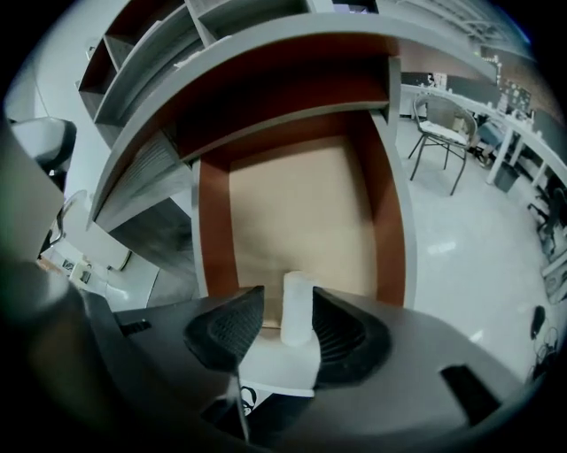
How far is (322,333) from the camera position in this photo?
72mm

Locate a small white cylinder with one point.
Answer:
(297,308)

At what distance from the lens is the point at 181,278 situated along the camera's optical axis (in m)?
0.53

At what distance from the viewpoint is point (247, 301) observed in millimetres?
79

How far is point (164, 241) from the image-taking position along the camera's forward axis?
1.719 feet

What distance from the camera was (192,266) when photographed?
59.5 centimetres

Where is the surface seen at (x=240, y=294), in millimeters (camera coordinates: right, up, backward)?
(-30, -47, -81)

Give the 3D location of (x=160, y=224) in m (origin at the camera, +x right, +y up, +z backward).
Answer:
(-0.579, -0.001, -0.490)

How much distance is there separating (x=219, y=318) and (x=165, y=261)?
2.369 feet

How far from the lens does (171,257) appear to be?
53.2 cm

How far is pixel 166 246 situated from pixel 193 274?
0.20m

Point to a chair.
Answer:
[438,133]

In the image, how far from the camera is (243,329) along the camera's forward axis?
70 mm

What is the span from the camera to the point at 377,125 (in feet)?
0.31

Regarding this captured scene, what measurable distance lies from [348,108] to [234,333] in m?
0.19
